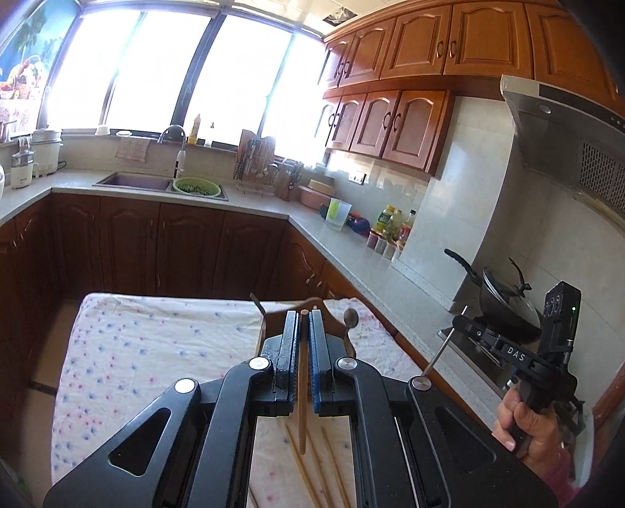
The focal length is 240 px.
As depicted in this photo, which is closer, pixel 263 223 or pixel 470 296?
pixel 470 296

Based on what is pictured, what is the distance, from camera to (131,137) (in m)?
1.21

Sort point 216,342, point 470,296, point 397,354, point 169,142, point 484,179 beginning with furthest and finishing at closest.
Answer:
1. point 169,142
2. point 470,296
3. point 484,179
4. point 397,354
5. point 216,342

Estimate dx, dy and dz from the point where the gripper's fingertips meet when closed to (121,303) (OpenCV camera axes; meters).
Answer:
(-0.402, 0.069, 0.295)

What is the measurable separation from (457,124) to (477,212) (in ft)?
1.35

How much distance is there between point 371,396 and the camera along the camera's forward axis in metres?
0.06

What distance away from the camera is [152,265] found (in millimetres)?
1176

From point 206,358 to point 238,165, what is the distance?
1.35m

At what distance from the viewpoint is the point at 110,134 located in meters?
1.18

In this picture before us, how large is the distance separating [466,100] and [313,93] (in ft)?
4.47

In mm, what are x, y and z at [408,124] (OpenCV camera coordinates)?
(528, -649, 969)

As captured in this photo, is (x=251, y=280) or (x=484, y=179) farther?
(x=251, y=280)

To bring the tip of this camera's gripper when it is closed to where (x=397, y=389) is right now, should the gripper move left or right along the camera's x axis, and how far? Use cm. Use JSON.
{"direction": "right", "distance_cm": 3.3}

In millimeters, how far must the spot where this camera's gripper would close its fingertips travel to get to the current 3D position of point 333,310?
570

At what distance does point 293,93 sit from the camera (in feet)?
5.58

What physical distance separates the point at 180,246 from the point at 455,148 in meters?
1.43

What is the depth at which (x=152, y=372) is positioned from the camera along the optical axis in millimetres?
324

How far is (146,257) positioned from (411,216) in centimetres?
148.8

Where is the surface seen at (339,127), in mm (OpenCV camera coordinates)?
(267, -882, 1473)

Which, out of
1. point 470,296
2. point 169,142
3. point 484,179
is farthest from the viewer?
point 169,142

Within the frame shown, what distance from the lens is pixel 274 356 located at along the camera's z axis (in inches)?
3.34

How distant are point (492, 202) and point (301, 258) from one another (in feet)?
2.98

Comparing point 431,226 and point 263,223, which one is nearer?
point 431,226

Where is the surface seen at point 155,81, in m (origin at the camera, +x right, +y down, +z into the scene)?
(-1.109, -1.339, 1.214)

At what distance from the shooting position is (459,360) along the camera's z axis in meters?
0.51

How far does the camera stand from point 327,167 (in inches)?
82.94

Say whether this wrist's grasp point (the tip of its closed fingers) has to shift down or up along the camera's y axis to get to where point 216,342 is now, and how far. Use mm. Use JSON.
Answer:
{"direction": "down", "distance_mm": 139}
